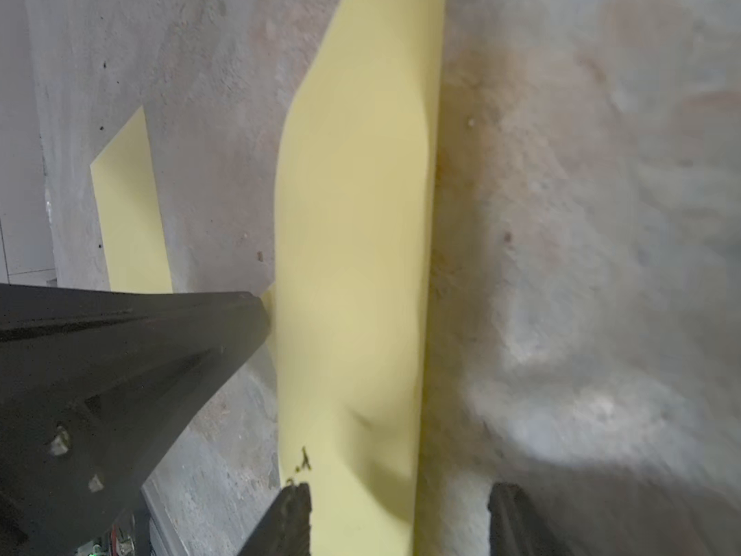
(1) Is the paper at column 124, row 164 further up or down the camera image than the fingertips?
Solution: up
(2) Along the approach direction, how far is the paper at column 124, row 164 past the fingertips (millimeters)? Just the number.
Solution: 209
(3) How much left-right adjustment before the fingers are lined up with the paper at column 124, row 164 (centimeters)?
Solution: 17.1 to the left
